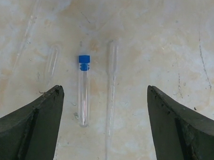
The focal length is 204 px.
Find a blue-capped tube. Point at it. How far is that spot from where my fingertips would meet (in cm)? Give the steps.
Where the fingertips would meet: pixel (104, 91), depth ~ 14.9 cm
Blue-capped tube: pixel (84, 90), depth ~ 24.0 cm
Ahead = object depth - fingertip depth = 24.0 - 14.9 = 9.1 cm
Right of the fingertips ~ -2.4 cm
Down from the fingertips ~ 1.1 cm
Straight-line distance = sqrt(ahead**2 + right**2 + down**2) = sqrt(9.1**2 + (-2.4)**2 + 1.1**2) = 9.5 cm
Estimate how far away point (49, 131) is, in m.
0.114
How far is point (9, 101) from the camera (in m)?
0.231
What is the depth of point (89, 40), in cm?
23.6
